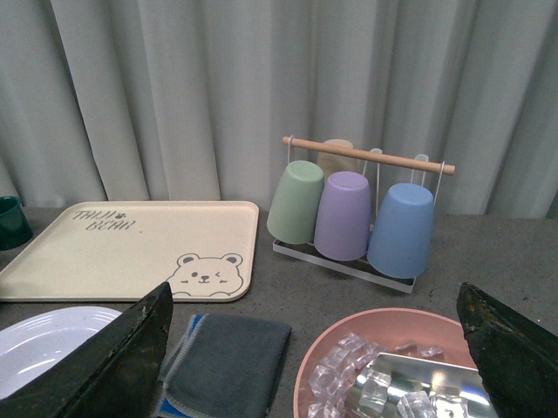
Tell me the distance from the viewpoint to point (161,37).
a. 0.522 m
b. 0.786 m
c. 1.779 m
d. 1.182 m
a

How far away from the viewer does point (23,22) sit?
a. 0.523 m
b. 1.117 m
a

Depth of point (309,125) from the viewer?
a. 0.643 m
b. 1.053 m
a

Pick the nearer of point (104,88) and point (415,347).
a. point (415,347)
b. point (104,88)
a

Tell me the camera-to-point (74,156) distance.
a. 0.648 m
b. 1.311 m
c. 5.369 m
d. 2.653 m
a

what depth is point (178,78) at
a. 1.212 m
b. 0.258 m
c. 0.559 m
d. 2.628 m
c

